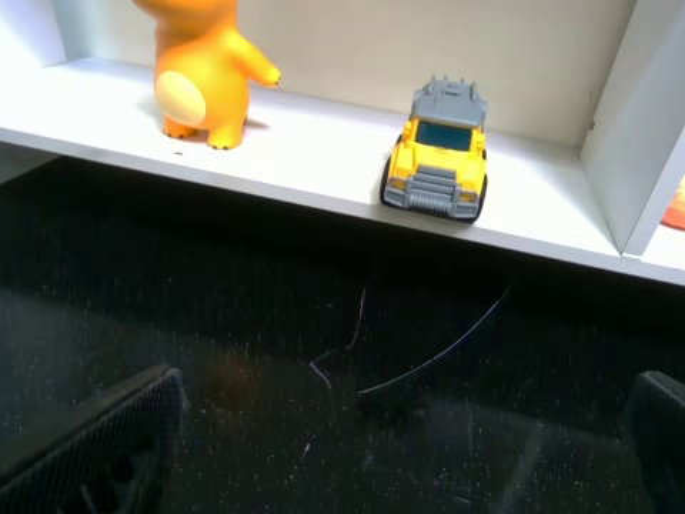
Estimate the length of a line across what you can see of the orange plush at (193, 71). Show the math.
Physical size ≈ 7.4 cm
Edges: (156, 80), (263, 56)
Size in the image = √((263 − 156)² + (80 − 56)²) = 110 px
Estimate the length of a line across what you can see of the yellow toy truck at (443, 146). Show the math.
Physical size ≈ 5.2 cm
Edges: (400, 138), (486, 155)
Size in the image = √((486 − 400)² + (155 − 138)²) = 88 px
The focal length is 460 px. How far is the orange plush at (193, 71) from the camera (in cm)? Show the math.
Distance = focal length × physical size ÷ size in the image = 460 × 7.4 ÷ 110 = 30.9 cm
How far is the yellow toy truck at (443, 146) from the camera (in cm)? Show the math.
Distance = focal length × physical size ÷ size in the image = 460 × 5.2 ÷ 88 = 27.2 cm
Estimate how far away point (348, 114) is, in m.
0.441
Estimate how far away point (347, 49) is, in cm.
44.0
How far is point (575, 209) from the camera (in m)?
0.335
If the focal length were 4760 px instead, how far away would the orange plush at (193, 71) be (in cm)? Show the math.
Distance = focal length × physical size ÷ size in the image = 4760 × 7.4 ÷ 110 = 320.2 cm
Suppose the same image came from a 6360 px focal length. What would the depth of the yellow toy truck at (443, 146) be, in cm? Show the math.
Distance = focal length × physical size ÷ size in the image = 6360 × 5.2 ÷ 88 = 375.8 cm
